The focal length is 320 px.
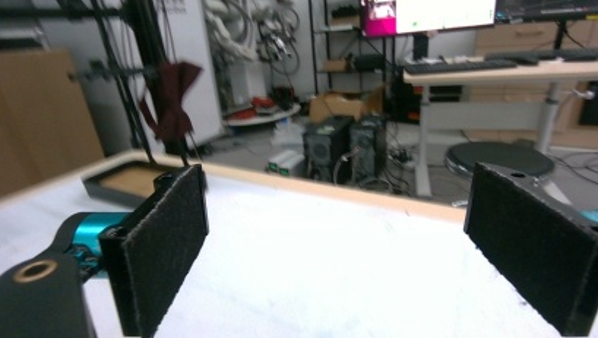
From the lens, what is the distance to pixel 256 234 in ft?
1.260

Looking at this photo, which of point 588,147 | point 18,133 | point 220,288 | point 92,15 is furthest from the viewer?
point 588,147

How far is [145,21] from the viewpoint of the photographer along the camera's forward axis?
4.227 ft

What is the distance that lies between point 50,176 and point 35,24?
0.890 meters

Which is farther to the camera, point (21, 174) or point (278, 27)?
point (278, 27)

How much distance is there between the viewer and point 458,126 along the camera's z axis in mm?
1678

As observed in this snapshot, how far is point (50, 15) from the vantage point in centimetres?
109.5

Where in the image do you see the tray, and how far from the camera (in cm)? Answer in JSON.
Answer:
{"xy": [113, 189], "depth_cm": 47.4}

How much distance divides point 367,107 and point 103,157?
1946mm

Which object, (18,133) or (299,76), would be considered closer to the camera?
(18,133)

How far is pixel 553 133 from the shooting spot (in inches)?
80.58

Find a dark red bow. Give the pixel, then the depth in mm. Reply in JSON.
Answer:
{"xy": [170, 98], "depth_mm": 416}

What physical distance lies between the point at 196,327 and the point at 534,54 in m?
1.732

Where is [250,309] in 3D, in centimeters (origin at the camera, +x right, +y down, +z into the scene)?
(-4.3, 12.4, 28.1)

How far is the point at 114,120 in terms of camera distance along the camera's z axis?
2.228 m

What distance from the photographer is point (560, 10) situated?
1345 mm

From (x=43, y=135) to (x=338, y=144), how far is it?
1567mm

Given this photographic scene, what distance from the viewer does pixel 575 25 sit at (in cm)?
181.4

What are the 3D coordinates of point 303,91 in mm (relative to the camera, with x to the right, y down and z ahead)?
(51, -882, 3612)
